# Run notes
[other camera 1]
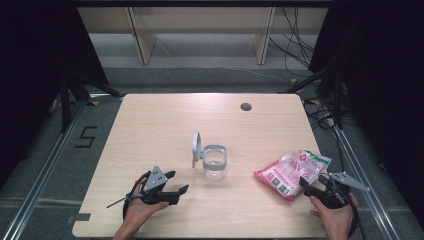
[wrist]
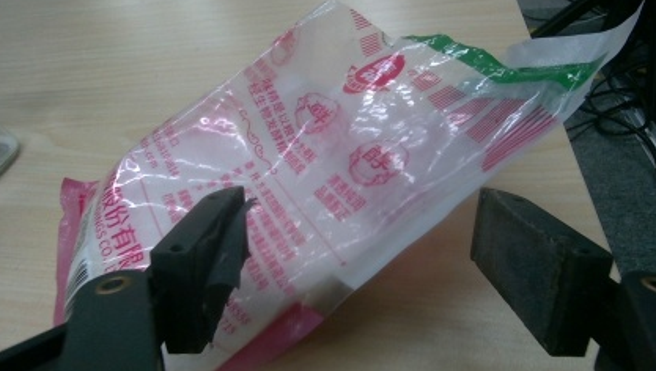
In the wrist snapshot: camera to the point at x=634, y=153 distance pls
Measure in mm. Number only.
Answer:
963
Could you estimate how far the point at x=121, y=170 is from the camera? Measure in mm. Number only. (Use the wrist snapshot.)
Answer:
135
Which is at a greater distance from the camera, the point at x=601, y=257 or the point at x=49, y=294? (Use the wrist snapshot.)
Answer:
point at x=49, y=294
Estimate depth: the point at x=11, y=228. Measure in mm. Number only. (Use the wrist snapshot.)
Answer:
203
